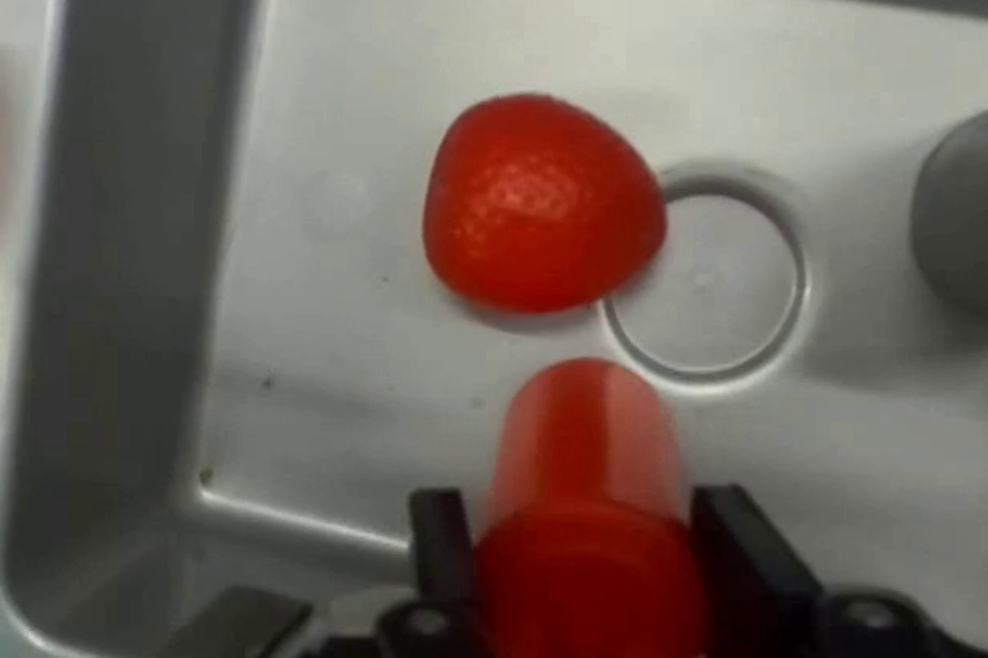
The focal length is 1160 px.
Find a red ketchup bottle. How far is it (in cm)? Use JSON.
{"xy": [583, 557], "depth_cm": 14.9}
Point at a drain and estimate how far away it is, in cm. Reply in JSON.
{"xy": [704, 313], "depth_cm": 24.5}
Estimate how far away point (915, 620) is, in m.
0.121
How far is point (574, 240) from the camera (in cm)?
21.9
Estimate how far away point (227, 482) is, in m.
0.269
